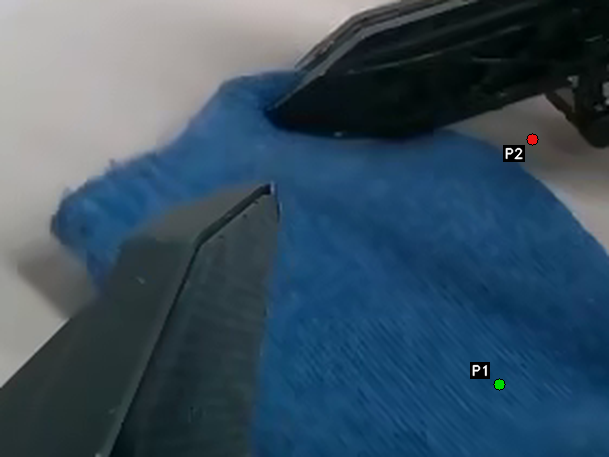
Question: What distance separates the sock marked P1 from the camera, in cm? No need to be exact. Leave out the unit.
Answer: 14

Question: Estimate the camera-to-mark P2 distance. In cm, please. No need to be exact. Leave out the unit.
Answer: 21

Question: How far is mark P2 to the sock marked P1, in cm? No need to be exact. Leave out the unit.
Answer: 9

